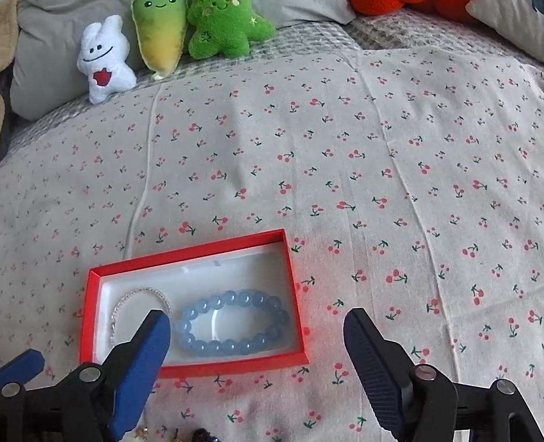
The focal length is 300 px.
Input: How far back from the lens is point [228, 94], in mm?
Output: 369 mm
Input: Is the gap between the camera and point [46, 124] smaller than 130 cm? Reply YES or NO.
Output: YES
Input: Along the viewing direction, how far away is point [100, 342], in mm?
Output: 207 mm
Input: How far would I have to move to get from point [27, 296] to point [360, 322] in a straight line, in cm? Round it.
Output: 40 cm
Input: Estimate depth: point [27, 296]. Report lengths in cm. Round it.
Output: 29 cm
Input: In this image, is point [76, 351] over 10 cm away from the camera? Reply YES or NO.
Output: YES
